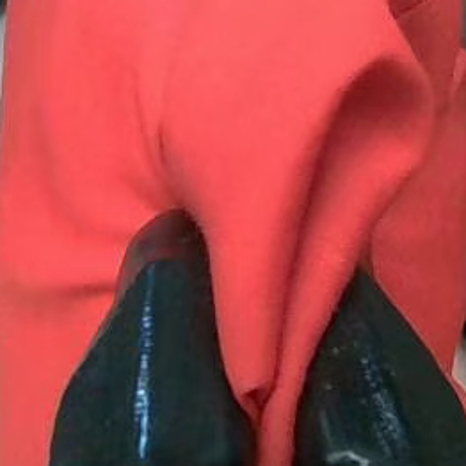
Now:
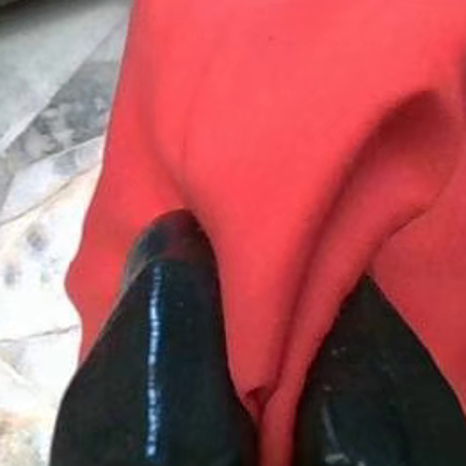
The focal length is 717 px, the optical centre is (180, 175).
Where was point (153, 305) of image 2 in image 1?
on the gripper
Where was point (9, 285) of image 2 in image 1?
out of view
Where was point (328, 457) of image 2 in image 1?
on the gripper
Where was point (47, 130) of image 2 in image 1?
out of view
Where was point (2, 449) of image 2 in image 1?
out of view
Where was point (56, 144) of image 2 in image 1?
out of view
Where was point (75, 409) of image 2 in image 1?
on the gripper
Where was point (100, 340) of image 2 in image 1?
on the gripper
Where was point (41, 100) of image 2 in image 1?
out of view
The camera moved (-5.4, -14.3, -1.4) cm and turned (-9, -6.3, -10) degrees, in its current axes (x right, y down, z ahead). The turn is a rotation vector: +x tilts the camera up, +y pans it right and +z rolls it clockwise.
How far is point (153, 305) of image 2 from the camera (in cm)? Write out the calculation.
Same point in image 1: it moves with the camera, so can't triangulate
Estimated depth ≈ 6.2 cm
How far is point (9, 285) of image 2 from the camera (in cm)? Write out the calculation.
Same point in image 1: out of view, so can't triangulate
Estimated depth ≈ 81.6 cm
